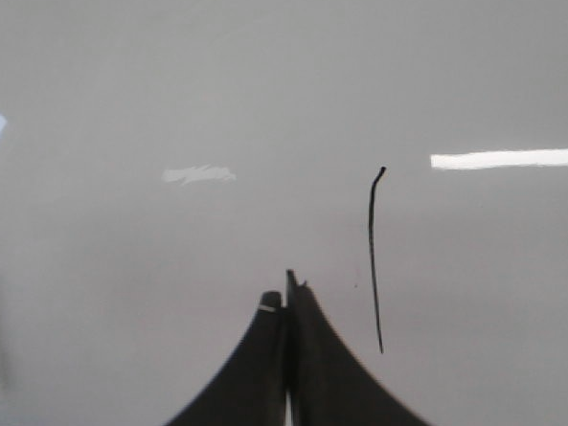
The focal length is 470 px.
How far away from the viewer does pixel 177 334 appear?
1.492ft

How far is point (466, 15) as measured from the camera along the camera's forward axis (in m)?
0.350

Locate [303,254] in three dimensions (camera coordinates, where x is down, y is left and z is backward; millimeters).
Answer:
(35, -16, -405)

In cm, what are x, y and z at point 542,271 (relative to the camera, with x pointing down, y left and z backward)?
(4.1, -18.4, -34.1)

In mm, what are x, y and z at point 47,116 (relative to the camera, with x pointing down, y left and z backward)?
(-105, 255, -508)

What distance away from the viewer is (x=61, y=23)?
19.27 inches

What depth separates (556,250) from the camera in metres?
0.337

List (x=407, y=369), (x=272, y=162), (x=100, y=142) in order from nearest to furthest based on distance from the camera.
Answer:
(x=407, y=369) → (x=272, y=162) → (x=100, y=142)

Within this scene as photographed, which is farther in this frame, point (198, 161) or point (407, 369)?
point (198, 161)

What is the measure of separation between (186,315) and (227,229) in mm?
94

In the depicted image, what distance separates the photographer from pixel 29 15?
1.658ft

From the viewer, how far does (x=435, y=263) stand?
367 millimetres

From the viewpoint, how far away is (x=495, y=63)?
1.129 feet

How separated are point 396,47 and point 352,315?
8.58 inches

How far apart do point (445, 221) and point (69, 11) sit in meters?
0.426

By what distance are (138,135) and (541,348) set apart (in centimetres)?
38.9

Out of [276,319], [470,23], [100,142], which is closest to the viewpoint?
[276,319]

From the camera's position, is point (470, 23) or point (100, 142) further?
point (100, 142)

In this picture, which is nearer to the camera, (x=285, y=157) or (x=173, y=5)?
(x=285, y=157)

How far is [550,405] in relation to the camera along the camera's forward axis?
345 millimetres

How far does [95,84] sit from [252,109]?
0.595 ft

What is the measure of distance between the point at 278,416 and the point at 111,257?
0.452 metres

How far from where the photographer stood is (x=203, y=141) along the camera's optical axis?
43.5cm
